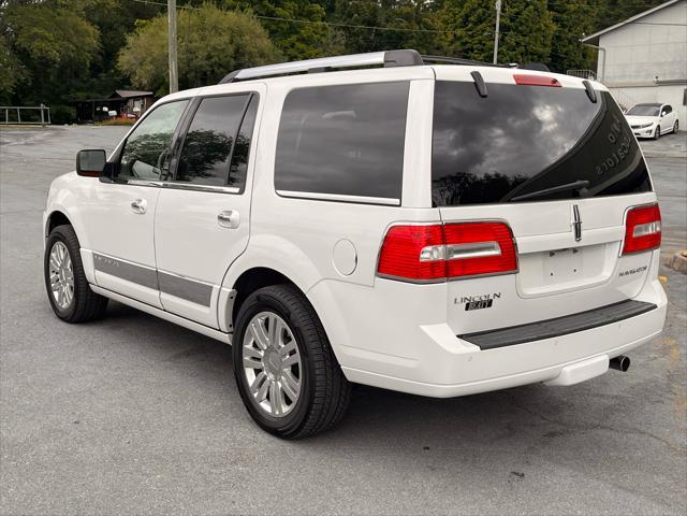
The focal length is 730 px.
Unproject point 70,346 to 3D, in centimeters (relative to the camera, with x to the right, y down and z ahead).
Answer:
(-200, 65, 535)

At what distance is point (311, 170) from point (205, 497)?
5.36ft

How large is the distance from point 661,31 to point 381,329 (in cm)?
4801

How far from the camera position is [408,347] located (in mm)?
3221

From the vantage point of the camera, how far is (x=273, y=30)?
7444cm

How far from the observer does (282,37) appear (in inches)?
2933

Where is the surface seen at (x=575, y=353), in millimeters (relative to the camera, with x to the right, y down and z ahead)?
(1114, 456, 3508)

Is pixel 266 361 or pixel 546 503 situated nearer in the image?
pixel 546 503

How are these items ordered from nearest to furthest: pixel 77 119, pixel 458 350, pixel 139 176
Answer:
1. pixel 458 350
2. pixel 139 176
3. pixel 77 119

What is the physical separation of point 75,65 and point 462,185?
75382 mm

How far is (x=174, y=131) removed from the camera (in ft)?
15.6

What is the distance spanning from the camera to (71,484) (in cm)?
334

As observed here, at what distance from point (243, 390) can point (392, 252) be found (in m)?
1.38

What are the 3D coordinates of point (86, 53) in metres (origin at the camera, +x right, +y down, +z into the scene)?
(-22.91, -18.22, 65.19)

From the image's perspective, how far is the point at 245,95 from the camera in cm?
425

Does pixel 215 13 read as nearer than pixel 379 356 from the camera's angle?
No

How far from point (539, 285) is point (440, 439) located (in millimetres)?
1035

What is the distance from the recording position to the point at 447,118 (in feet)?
10.8

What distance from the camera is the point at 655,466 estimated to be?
142 inches

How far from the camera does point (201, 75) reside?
188ft

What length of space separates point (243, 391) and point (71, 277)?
8.02 feet

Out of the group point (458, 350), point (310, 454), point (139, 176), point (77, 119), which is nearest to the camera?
point (458, 350)

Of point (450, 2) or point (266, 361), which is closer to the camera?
point (266, 361)
